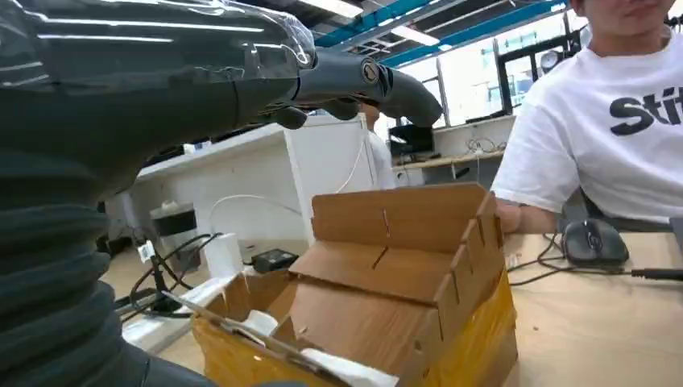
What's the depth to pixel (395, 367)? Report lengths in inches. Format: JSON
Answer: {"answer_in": 8.1}
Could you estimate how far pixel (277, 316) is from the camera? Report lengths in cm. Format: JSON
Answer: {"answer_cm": 29.4}
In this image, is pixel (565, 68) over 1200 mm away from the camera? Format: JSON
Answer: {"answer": false}
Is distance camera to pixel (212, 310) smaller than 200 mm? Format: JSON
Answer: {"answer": false}
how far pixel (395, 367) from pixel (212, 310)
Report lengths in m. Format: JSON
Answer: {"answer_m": 0.157}
